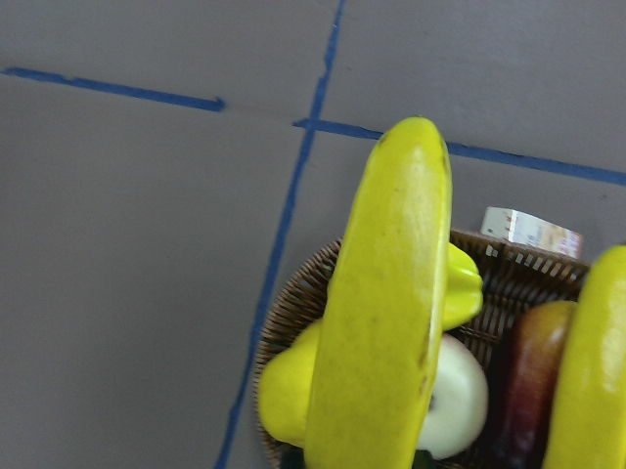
Estimate depth: the spot at pixel (102, 408). Use inches.
=> Roughly 15.3 in
How long would a straight line from the spot at pixel (379, 83) to the spot at pixel (102, 408) be in inches?
=> Roughly 14.7 in
Which sits closer to the camera, the spot at pixel (249, 171) or the spot at pixel (538, 362), in this frame?
=> The spot at pixel (538, 362)
The spot at pixel (142, 79) is how far from the camera in inches?
=> Roughly 17.4 in
